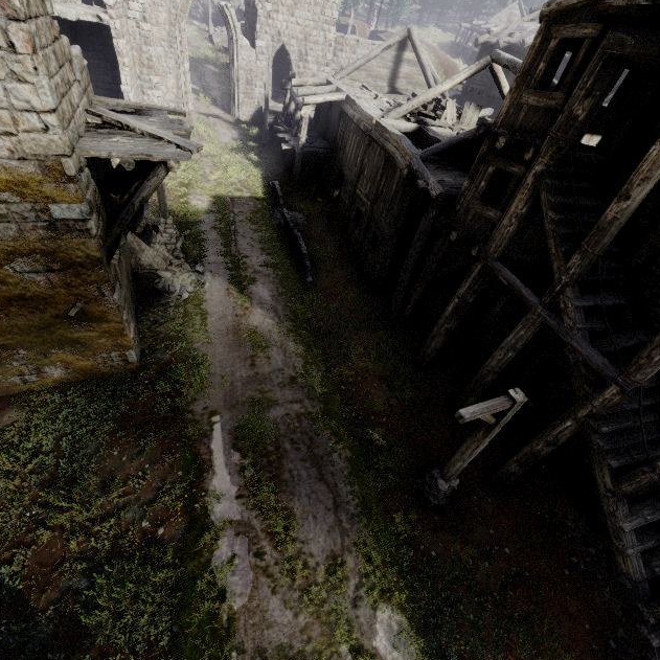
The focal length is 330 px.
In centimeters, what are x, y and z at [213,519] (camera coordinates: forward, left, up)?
(828, 287, -468)

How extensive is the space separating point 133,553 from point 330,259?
1342 centimetres

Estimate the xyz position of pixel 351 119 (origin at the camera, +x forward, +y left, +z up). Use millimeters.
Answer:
(17886, -1174, 11236)

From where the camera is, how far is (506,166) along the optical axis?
9232 millimetres

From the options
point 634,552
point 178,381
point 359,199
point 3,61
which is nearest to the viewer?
point 3,61

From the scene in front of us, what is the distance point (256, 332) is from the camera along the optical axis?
499 inches

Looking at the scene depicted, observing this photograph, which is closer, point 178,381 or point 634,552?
point 634,552

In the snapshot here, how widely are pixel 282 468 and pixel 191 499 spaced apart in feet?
7.92

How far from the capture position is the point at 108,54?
2275 centimetres

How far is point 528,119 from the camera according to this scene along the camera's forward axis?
28.4ft

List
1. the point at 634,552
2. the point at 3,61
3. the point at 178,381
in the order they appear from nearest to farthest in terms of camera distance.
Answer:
1. the point at 3,61
2. the point at 634,552
3. the point at 178,381

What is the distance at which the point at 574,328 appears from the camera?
25.3 ft

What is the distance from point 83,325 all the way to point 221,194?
510 inches

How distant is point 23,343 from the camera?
8825 millimetres

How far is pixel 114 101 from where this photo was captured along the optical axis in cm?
1017

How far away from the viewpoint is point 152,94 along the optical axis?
24743 millimetres

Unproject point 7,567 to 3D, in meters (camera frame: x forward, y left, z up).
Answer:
(7.25, 6.97, -5.13)

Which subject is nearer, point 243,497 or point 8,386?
point 243,497

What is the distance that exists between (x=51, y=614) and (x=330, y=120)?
24426 millimetres

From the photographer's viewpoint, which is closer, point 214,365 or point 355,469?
point 355,469

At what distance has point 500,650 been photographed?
747 centimetres

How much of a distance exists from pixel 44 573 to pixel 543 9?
56.9ft

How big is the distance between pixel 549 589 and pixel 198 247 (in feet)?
56.4
